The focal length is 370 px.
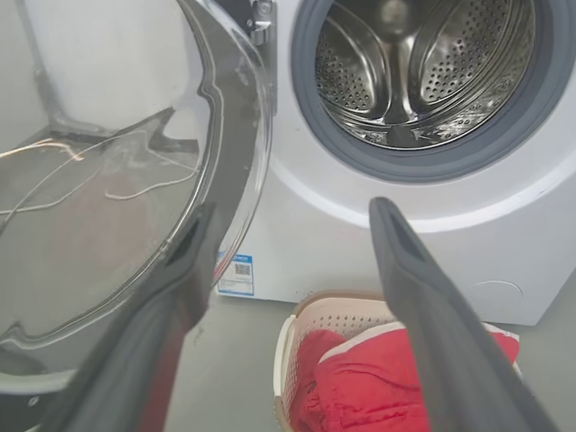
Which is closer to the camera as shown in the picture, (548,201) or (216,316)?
(548,201)

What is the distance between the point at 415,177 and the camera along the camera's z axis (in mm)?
529

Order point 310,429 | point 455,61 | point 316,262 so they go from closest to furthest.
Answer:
point 310,429, point 316,262, point 455,61

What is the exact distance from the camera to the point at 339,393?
20.20 inches

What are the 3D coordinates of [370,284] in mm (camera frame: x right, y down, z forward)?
(144, 120, 654)

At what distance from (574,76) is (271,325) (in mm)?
611

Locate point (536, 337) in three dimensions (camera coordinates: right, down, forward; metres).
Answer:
(0.474, 0.234, 0.694)

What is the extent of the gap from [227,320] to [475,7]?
78.5cm

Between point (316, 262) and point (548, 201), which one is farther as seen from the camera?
point (316, 262)

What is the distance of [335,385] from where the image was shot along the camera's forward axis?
20.52 inches

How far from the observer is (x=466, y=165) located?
50.5 centimetres

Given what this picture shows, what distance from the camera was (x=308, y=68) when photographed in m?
0.455

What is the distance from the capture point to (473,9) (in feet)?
2.255

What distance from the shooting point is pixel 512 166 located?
0.495m

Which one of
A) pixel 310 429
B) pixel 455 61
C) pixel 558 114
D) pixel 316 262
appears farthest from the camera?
pixel 455 61

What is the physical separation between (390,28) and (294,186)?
0.447m

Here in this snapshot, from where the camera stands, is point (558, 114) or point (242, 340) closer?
point (558, 114)

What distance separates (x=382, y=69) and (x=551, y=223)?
0.466 m

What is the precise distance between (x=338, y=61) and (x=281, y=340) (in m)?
0.595

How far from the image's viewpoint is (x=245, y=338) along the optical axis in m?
0.696

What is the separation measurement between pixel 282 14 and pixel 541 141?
1.237 feet

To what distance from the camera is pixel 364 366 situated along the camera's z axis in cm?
52.6

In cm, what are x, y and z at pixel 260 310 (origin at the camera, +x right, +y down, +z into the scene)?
(-5.3, 18.2, 74.1)
